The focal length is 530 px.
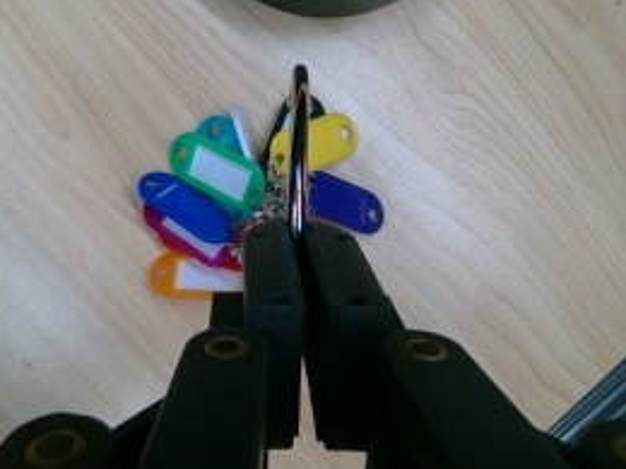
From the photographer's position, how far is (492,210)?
281 millimetres

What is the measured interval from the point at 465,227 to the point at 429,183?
0.030 meters

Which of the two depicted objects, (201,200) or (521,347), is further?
(521,347)

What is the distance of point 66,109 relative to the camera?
217mm

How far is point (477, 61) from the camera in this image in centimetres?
27.0

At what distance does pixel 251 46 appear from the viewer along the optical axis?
9.34 inches

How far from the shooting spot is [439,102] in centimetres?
26.6

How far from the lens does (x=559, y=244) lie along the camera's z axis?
0.965 ft

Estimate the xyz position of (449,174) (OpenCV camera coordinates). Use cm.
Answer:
(6.7, -3.0, 27.1)

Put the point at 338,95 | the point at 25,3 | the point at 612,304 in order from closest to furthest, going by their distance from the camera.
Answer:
the point at 25,3
the point at 338,95
the point at 612,304

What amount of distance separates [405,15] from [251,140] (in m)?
0.095

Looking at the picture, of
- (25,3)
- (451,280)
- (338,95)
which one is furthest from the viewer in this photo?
(451,280)

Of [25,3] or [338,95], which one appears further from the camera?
[338,95]

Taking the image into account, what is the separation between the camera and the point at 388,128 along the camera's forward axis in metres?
0.260

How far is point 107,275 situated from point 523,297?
21.4 centimetres

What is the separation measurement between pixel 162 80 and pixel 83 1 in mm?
46

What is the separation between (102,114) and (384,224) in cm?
14.2

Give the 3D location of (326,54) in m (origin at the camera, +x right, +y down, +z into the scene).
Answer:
(0.005, -0.084, 0.247)

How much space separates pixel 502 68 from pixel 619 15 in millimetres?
72

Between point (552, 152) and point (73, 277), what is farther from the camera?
point (552, 152)

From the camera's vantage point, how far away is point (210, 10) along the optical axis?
230mm

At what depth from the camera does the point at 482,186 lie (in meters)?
0.278

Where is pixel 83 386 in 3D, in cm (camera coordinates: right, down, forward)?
(-10.6, 7.0, 23.0)
